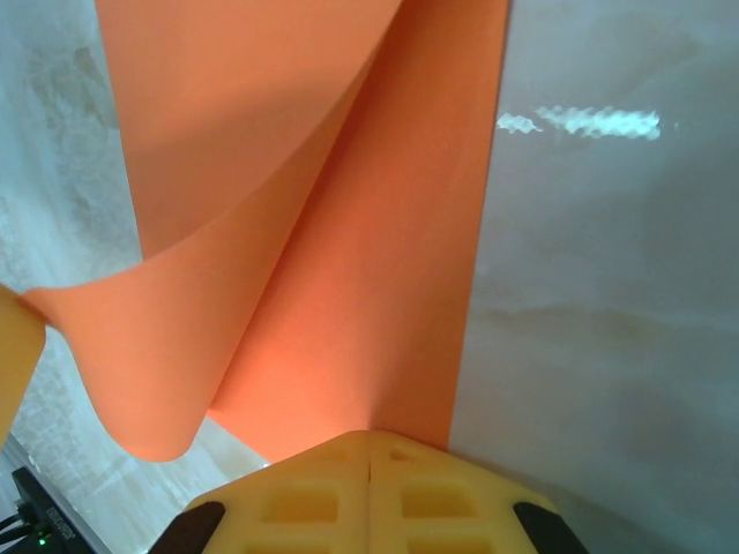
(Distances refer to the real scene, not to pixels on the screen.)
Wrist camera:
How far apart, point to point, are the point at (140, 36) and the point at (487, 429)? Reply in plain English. Straight line: 106 mm.
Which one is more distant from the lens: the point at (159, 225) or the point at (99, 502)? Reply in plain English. The point at (99, 502), by depth.
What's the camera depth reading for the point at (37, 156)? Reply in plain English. 156 mm from the camera.
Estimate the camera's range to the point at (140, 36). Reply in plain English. Depth: 97 mm.
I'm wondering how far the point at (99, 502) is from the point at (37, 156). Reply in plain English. The distance is about 211 mm.
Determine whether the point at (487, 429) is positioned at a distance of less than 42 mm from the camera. Nope
